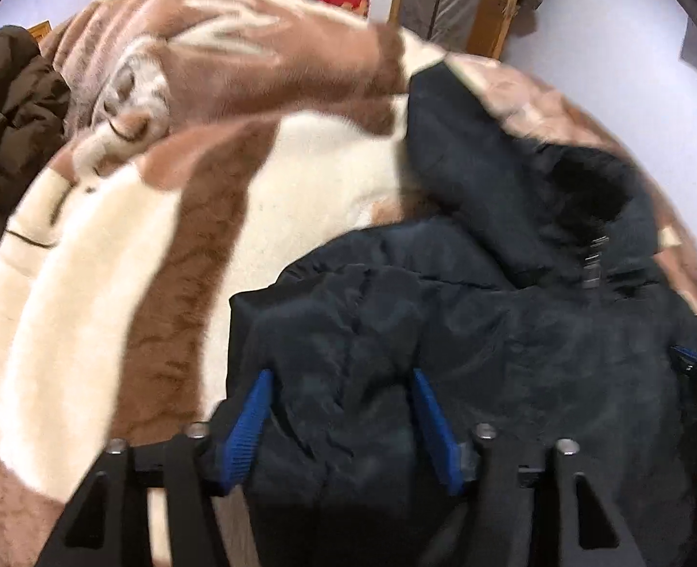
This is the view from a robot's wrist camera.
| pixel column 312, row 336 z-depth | 0.114m |
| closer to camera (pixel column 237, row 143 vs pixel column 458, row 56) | pixel column 237, row 143 |
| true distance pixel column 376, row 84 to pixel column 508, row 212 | 0.261m |
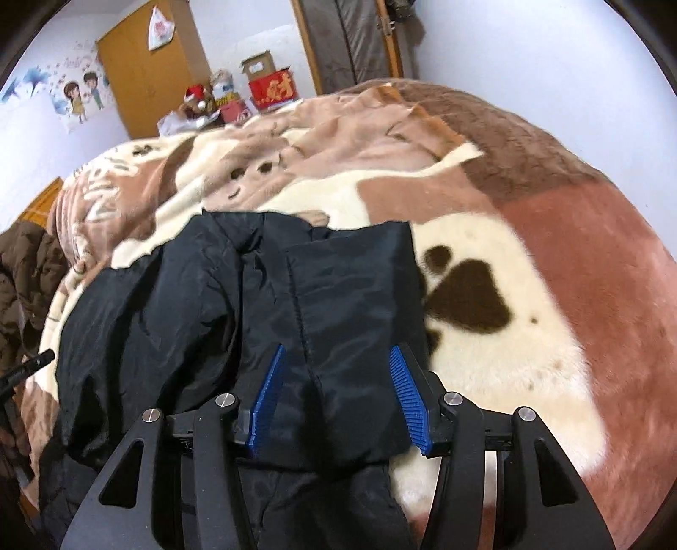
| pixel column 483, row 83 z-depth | 1.007m |
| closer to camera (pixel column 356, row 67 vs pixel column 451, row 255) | pixel column 451, row 255 |
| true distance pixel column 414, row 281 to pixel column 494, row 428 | 0.124m |
